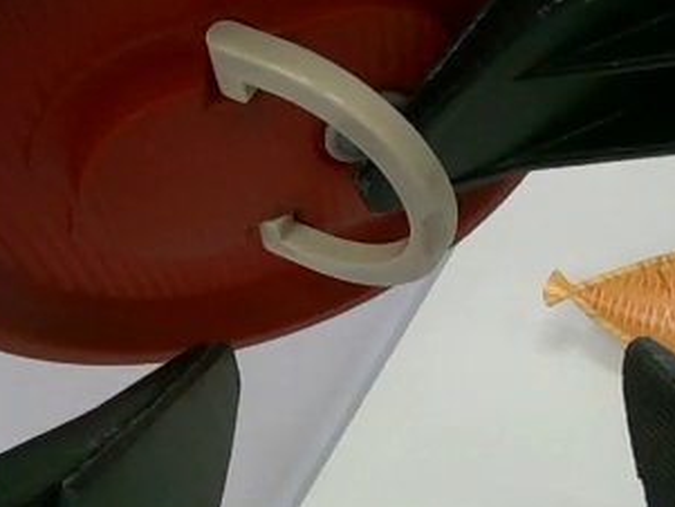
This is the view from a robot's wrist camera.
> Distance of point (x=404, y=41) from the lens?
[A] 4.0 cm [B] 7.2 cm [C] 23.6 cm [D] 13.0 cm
[D] 13.0 cm
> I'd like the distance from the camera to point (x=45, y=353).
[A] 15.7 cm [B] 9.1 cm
[A] 15.7 cm
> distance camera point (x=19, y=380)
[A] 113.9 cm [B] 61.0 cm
[B] 61.0 cm
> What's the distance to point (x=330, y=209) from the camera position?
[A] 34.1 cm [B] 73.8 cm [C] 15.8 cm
[C] 15.8 cm
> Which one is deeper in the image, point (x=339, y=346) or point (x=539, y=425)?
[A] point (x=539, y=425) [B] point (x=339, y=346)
[B] point (x=339, y=346)
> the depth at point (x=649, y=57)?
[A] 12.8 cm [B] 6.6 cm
[A] 12.8 cm
